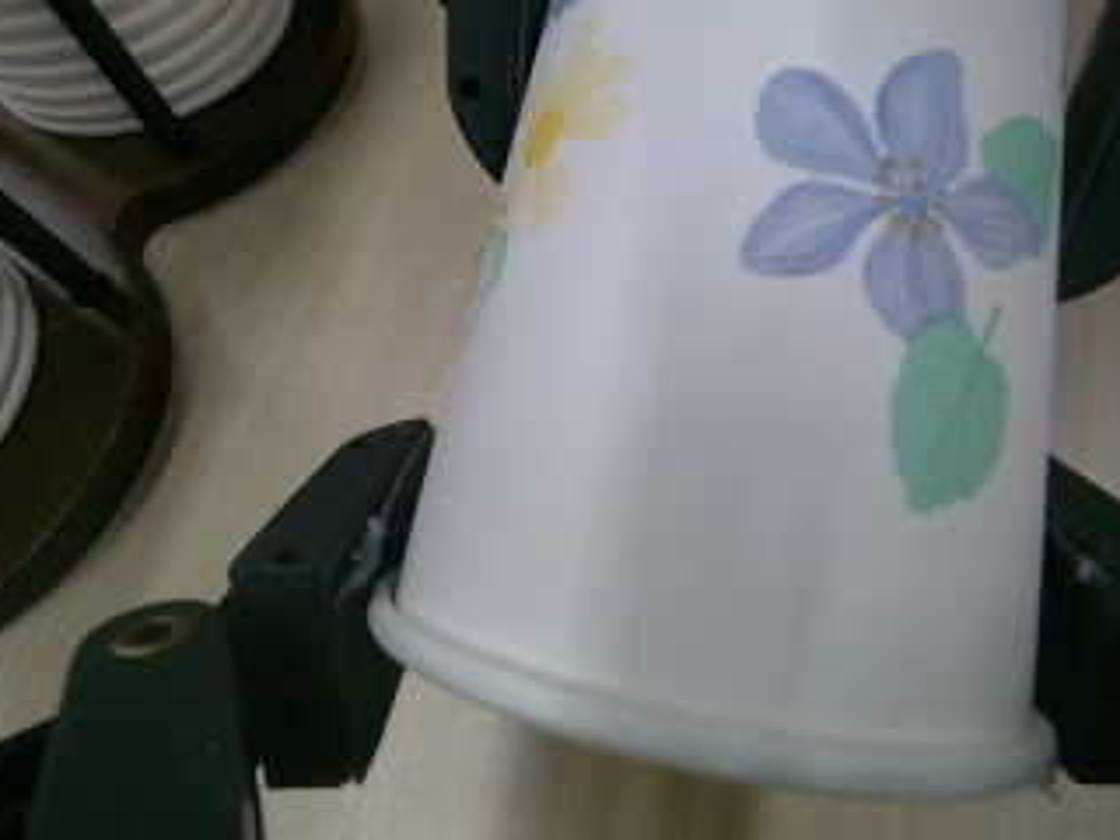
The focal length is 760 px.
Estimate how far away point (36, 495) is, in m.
0.137
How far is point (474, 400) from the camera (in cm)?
5.9
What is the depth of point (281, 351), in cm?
15.9
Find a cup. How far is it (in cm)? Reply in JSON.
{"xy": [705, 400], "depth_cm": 4.9}
